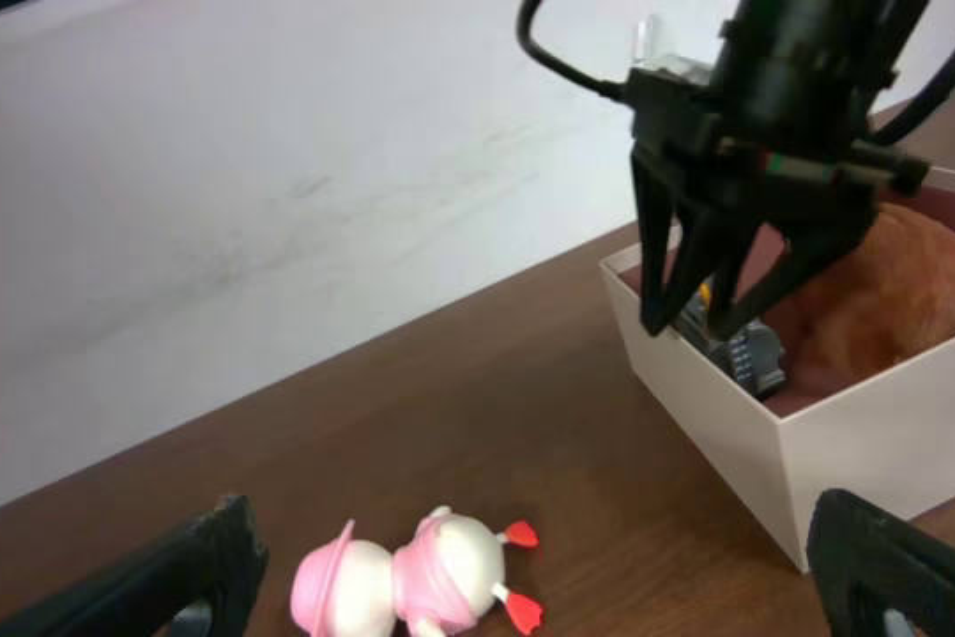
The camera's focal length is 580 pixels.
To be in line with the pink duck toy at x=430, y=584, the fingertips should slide 5.2 centimetres left.
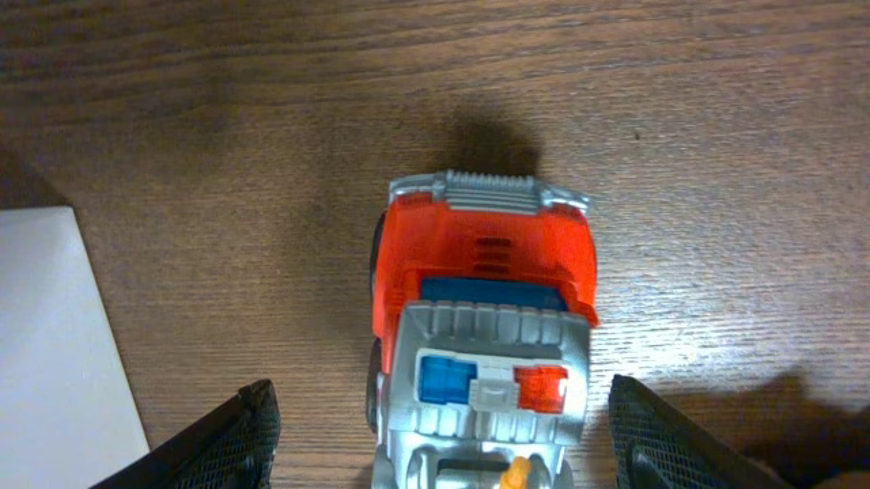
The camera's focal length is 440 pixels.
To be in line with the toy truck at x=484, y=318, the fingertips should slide 1.1 centimetres right.
